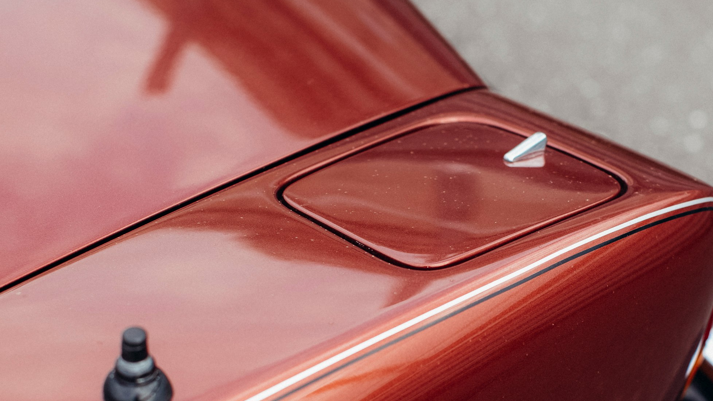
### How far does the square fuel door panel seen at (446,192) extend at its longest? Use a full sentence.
Based on the photo, the length of the square fuel door panel seen at (446,192) is estimated at 20.4 cm.

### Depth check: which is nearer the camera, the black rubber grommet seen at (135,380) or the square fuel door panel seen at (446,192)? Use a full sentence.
Looking at the black rubber grommet seen at (135,380) and the square fuel door panel seen at (446,192), what sits nearer the lens is the black rubber grommet.

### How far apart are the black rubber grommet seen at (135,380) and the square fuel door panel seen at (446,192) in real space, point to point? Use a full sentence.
The black rubber grommet seen at (135,380) and the square fuel door panel seen at (446,192) are 24.8 cm apart.

